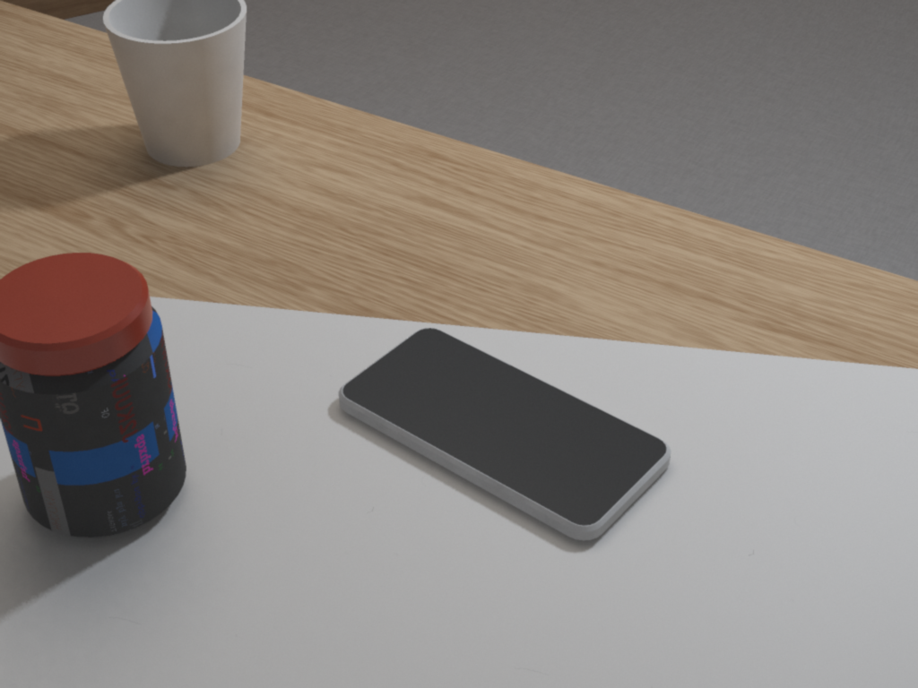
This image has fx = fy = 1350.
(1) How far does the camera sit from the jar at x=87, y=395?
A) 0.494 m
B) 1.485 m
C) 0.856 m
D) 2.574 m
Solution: A)
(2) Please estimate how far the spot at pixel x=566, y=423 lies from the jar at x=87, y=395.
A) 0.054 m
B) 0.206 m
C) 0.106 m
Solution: B)
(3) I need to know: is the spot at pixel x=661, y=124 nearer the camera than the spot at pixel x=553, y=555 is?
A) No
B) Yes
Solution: A)
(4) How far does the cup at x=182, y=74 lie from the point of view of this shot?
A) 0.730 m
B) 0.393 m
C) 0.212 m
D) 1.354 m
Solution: A)
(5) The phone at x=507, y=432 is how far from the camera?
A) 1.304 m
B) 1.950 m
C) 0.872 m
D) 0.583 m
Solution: D)
